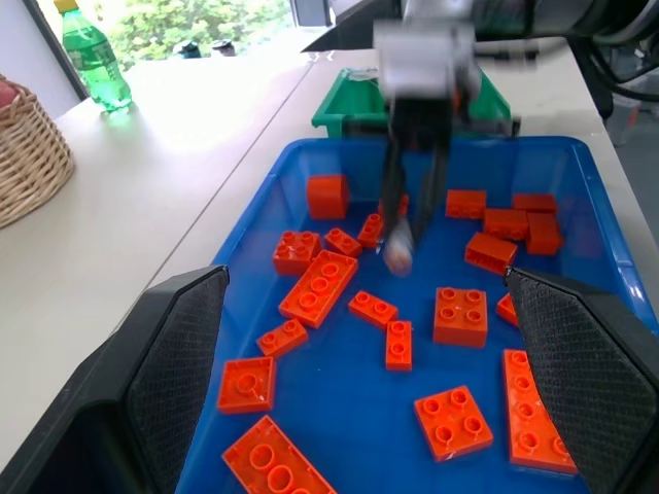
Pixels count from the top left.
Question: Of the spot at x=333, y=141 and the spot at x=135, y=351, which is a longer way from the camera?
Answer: spot at x=333, y=141

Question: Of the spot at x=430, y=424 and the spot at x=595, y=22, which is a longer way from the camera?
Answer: spot at x=595, y=22

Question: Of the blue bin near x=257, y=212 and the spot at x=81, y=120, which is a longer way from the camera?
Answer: spot at x=81, y=120

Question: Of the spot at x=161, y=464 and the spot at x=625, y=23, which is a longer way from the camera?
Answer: spot at x=625, y=23

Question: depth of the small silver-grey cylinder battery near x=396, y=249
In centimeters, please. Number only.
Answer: 25.3

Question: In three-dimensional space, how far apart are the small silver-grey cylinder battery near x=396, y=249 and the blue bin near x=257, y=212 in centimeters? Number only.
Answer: 10.0

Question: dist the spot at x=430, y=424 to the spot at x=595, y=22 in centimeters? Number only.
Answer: 27.7

